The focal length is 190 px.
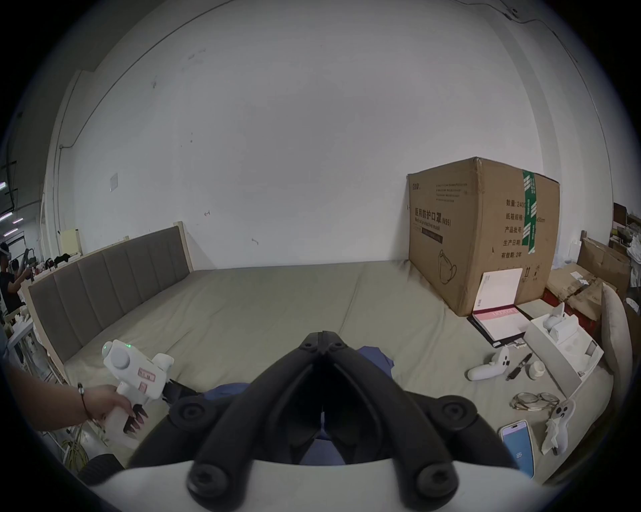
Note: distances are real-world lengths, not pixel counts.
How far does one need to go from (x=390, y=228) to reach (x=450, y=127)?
766mm

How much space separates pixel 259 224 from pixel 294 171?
376 mm

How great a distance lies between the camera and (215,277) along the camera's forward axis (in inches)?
40.89

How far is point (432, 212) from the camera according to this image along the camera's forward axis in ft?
2.284

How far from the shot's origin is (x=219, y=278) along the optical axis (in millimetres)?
1018

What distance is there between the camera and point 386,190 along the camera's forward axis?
97.3 centimetres

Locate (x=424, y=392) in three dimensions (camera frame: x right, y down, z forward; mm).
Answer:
(214, 281, 285)

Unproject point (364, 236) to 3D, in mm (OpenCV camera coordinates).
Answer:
(252, -112, 1062)

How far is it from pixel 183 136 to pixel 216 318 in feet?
4.241

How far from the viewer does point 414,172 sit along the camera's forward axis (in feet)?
3.016

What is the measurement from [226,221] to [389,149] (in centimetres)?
107.4

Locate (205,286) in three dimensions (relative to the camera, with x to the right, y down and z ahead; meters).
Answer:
(-0.627, 0.167, 0.909)

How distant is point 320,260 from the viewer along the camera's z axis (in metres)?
1.127

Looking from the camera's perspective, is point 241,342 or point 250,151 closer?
point 241,342

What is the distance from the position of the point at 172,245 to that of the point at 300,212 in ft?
2.981

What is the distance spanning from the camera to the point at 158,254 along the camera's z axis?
903 mm

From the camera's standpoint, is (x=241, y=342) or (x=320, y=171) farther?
(x=320, y=171)

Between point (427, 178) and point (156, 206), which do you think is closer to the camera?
point (427, 178)

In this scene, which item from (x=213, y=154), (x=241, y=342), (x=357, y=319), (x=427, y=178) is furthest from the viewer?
(x=213, y=154)

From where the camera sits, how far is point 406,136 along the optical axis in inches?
33.83

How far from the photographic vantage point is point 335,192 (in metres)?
1.004

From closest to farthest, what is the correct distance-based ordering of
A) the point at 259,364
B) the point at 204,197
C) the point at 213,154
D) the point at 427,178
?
1. the point at 259,364
2. the point at 427,178
3. the point at 213,154
4. the point at 204,197

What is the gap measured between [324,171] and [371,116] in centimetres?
43.1
